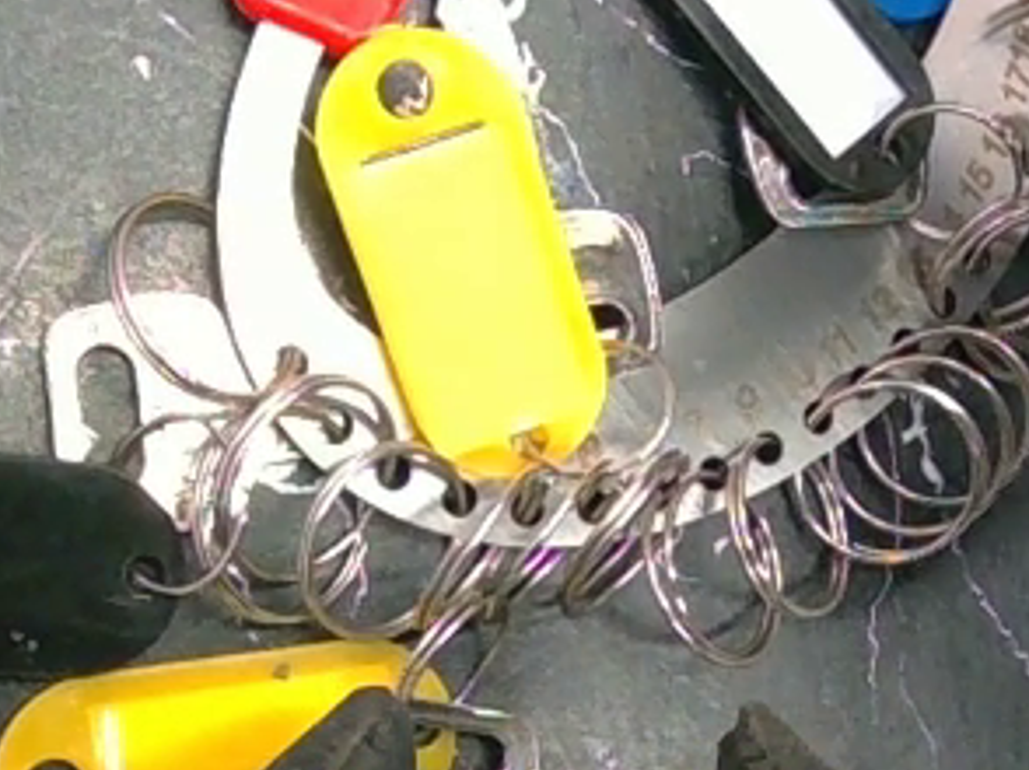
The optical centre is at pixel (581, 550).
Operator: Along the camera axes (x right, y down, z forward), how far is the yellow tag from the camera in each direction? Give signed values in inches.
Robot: -0.5, -1.3, 6.3
